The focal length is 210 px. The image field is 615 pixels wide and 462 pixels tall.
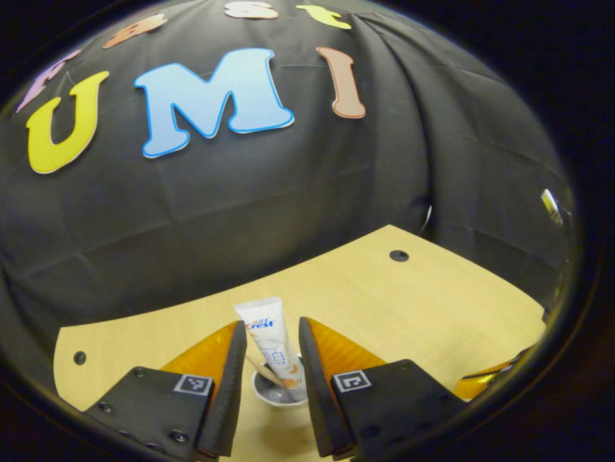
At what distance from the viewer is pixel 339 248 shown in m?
0.61

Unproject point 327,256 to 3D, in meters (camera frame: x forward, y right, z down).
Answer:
(0.569, 0.057, 0.083)

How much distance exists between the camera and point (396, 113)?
2.351ft

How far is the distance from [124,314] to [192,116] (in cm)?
70.5

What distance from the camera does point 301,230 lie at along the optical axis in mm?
641

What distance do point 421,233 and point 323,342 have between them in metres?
1.18

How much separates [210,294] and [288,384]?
47.8 cm

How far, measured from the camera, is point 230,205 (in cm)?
49.4

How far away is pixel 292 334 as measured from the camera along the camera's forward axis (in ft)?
1.11

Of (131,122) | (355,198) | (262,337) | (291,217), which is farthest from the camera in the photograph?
(355,198)

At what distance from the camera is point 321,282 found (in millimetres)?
475

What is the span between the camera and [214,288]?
0.55 m

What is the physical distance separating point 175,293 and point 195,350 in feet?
1.75

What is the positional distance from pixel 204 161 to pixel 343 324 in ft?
1.68

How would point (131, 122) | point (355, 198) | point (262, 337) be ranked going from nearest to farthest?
1. point (262, 337)
2. point (131, 122)
3. point (355, 198)

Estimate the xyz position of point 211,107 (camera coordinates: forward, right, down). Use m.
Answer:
(0.376, -0.220, -0.356)

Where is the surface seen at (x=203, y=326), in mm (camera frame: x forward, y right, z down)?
(357, -218, 241)

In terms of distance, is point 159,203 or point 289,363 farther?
point 159,203

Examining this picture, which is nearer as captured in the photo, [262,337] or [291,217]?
[262,337]

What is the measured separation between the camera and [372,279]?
468mm

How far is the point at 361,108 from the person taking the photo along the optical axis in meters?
0.61

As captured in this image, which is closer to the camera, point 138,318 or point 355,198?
point 138,318

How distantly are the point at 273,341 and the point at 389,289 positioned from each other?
1.179 ft
